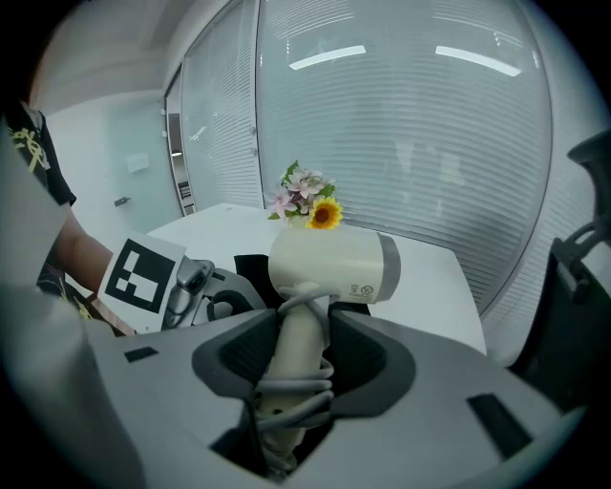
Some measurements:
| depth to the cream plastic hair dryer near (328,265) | 12 centimetres |
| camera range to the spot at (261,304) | 17 centimetres |
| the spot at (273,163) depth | 58 centimetres |
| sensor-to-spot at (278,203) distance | 31 centimetres |
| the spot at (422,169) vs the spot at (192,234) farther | the spot at (192,234) |
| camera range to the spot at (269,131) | 52 centimetres |
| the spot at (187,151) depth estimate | 97 centimetres |
